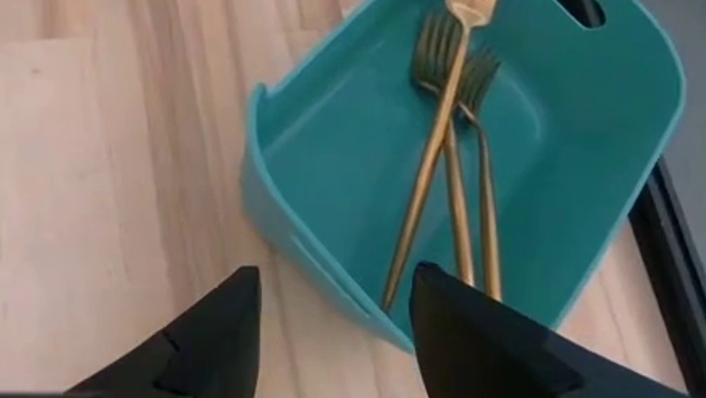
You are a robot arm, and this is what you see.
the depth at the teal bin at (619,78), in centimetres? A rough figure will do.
29 centimetres.

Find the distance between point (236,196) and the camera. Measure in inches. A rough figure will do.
10 inches.

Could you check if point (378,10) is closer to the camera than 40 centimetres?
Yep.

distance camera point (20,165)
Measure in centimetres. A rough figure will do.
22 centimetres.

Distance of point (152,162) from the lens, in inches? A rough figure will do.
10 inches.

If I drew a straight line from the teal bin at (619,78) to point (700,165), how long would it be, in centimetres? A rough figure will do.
160 centimetres.

